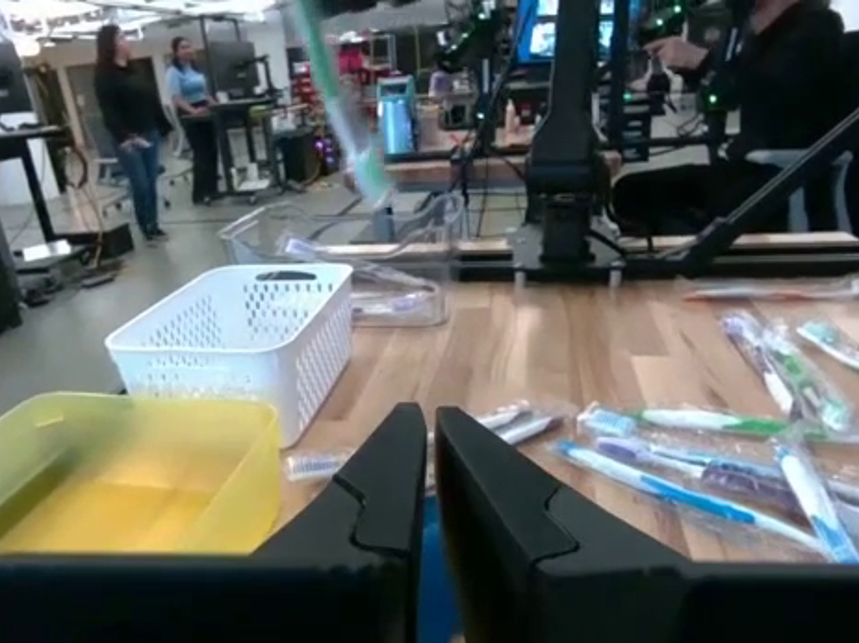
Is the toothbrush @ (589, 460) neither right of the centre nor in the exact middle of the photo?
no
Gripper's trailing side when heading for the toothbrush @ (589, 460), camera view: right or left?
left
